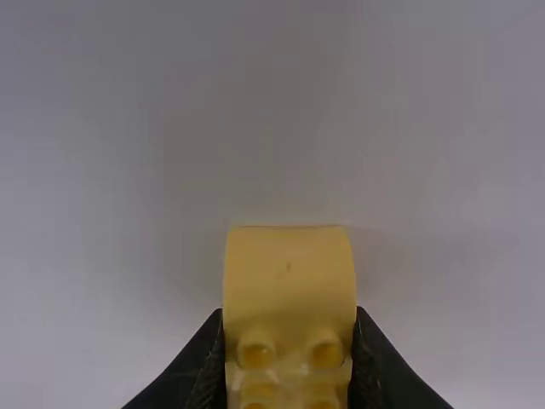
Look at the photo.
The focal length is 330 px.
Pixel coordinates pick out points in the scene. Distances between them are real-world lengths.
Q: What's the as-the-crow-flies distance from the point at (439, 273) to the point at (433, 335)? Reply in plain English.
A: Straight-line distance, the point at (439, 273) to the point at (433, 335): 2.9 cm.
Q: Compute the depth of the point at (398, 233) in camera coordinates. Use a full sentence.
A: From the viewpoint of this photo, the point at (398, 233) is 9.7 cm away.
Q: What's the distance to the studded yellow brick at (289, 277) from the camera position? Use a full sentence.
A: The camera sees the studded yellow brick at (289, 277) at a depth of 8.1 cm.
